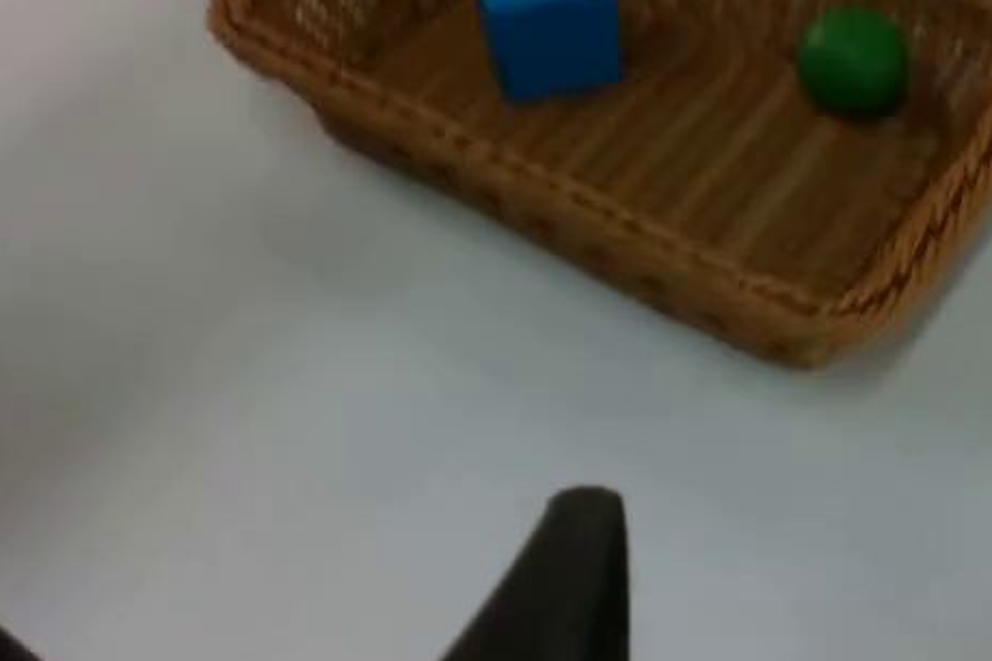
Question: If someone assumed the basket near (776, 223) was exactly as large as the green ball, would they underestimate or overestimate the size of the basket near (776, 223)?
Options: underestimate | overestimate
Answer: underestimate

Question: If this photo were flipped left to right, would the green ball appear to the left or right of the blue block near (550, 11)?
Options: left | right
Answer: left

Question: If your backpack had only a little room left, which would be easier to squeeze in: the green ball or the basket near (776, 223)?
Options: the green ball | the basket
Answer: the green ball

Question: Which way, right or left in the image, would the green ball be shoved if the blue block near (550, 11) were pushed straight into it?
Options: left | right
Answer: right

